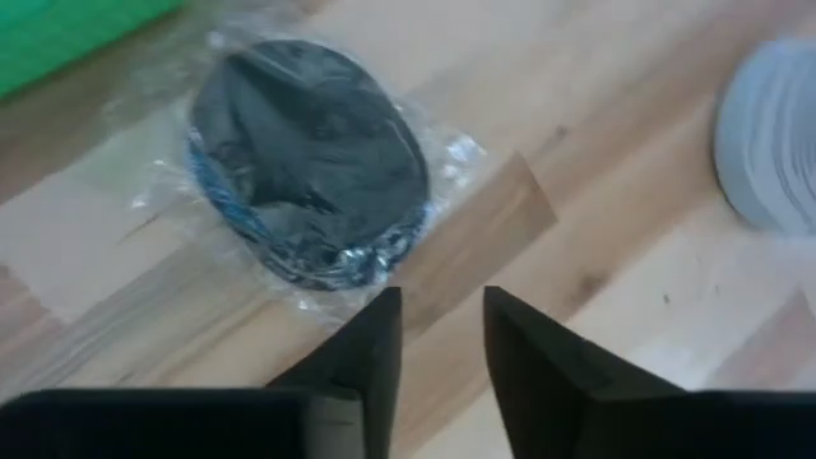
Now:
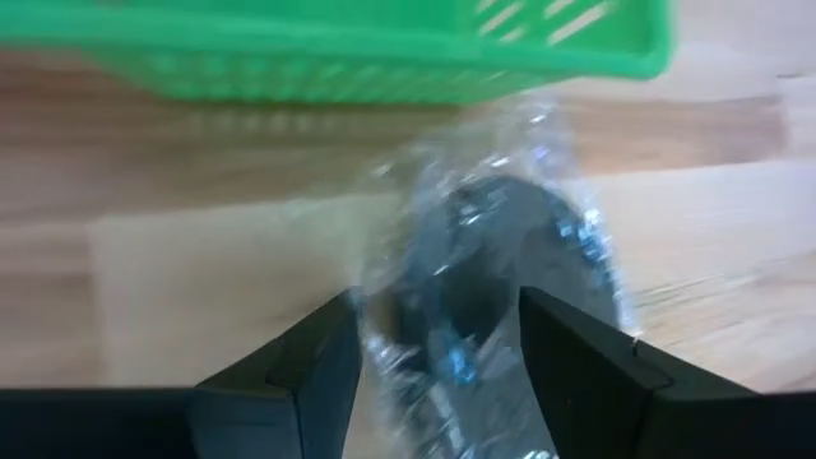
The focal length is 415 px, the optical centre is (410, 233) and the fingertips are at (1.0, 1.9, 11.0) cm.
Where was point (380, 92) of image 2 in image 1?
[87, 37]
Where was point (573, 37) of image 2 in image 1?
out of view
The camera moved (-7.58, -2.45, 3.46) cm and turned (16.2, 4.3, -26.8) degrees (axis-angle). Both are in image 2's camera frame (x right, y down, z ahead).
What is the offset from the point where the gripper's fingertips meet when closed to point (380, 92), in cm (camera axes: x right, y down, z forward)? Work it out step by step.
Match in image 1: (87, 37)
Lens distortion: small
With the camera's turn undone = (87, 37) rotated by (-16.2, -4.3, 26.8) degrees = (172, 40)
Shift in x = 172 - 380 = -208 px
Pixels from centre = 172 - 410 = -238 px
Depth = (focal length * move right - pixels from centre * move ahead) / shift = (415 * (-7.58) - (-238) * 3.46) / (-208) = (-3145.7 - (-823.48)) / (-208) = -2322.22 / (-208) = 11.2 cm
Right of the camera = (x - centre x) * depth / focal length = (380 - 410) * 11.2 / 415 = -0.8 cm
Down from the camera = (y - centre y) * depth / focal length = (92 - 233) * 11.2 / 415 = -3.8 cm
From the fingertips = (right, down, depth) - fingertips = (-0.8, -3.8, 11.2) - (1.0, 1.9, 11.0) = (-1.8, -5.7, 0.2) cm
Is that point where the fingertips would close? no
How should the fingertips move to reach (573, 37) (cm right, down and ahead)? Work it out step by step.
Match in image 1: out of view, so can't triangulate
Depth: about 9.2 cm
Right of the camera = (x - centre x) * depth / focal length = (573 - 410) * 9.2 / 415 = 3.6 cm
Down from the camera = (y - centre y) * depth / focal length = (37 - 233) * 9.2 / 415 = -4.3 cm
From the fingertips = (right, down, depth) - fingertips = (3.6, -4.3, 9.2) - (1.0, 1.9, 11.0) = (2.6, -6.2, -1.8) cm
Is that point where the fingertips would close? no
